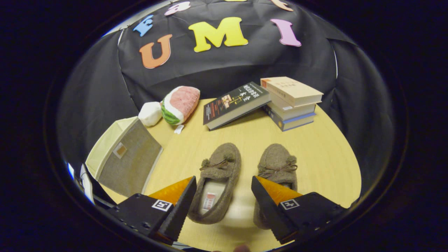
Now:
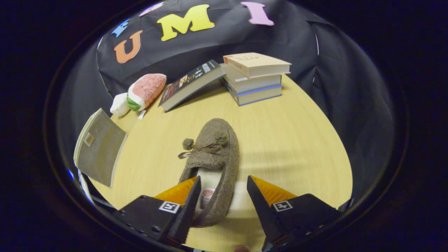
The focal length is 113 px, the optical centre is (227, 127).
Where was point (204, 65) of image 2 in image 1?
[247, 88]
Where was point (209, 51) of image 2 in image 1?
[242, 70]
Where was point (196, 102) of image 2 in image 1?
[241, 124]
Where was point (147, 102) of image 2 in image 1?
[186, 117]
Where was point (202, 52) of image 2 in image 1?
[236, 70]
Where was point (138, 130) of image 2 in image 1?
[176, 145]
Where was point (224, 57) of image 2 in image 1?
[262, 80]
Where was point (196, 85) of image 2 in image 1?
[244, 108]
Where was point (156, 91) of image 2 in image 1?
[193, 106]
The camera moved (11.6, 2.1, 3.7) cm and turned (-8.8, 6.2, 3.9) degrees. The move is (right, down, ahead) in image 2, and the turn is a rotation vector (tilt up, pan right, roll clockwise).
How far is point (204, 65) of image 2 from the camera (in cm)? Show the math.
In image 1: (247, 88)
Lens distortion: too large to triangulate
Estimated depth ≈ 37.7 cm
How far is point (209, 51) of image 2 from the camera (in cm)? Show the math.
In image 1: (242, 70)
Lens distortion: too large to triangulate
Estimated depth ≈ 51.2 cm
